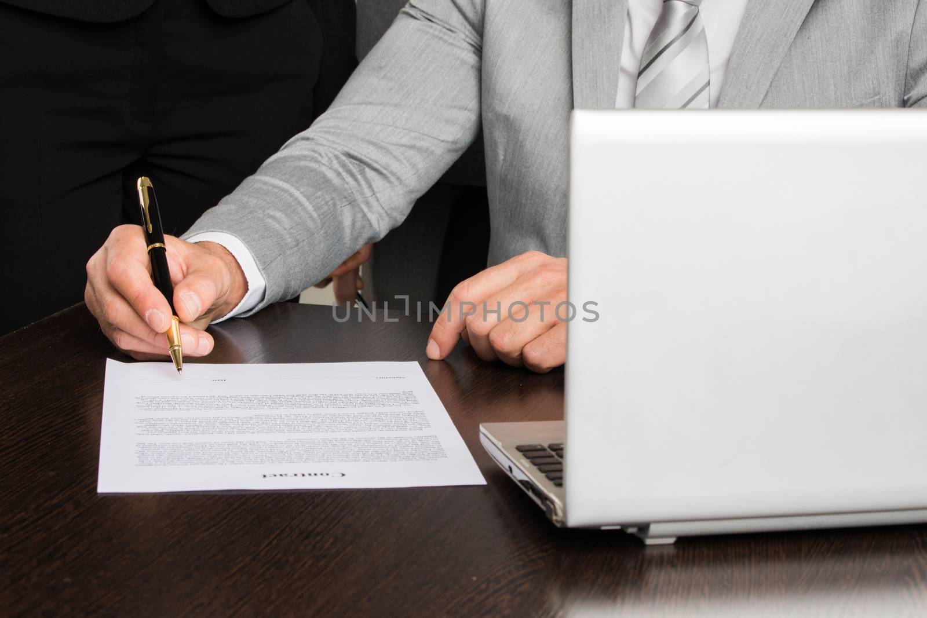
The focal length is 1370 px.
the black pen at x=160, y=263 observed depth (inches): 35
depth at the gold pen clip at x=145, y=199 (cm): 92
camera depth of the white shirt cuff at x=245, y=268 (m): 1.00
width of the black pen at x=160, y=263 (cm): 1
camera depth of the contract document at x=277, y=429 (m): 0.77
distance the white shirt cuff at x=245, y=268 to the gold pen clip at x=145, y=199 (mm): 103
